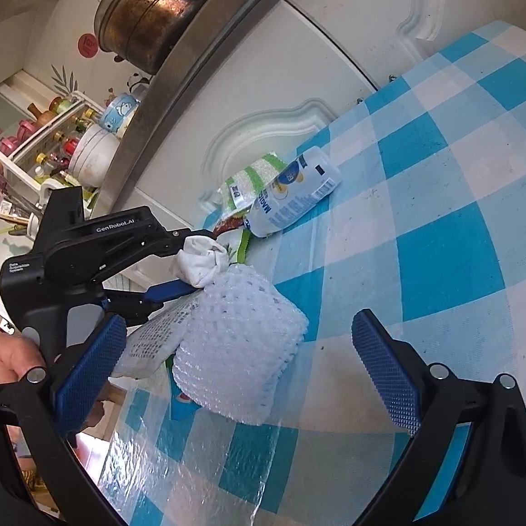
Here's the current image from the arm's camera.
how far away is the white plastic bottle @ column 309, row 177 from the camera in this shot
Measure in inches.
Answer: The z-distance from the camera to the white plastic bottle @ column 309, row 177 is 8.5 in.
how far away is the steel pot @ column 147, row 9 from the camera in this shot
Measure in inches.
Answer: The z-distance from the camera to the steel pot @ column 147, row 9 is 14.6 in.
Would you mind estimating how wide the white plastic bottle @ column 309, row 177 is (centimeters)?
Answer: The physical width of the white plastic bottle @ column 309, row 177 comes out to 3.9 cm.
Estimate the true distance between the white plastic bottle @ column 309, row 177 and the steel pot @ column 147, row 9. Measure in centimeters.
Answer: The white plastic bottle @ column 309, row 177 and the steel pot @ column 147, row 9 sit about 46.4 cm from each other.
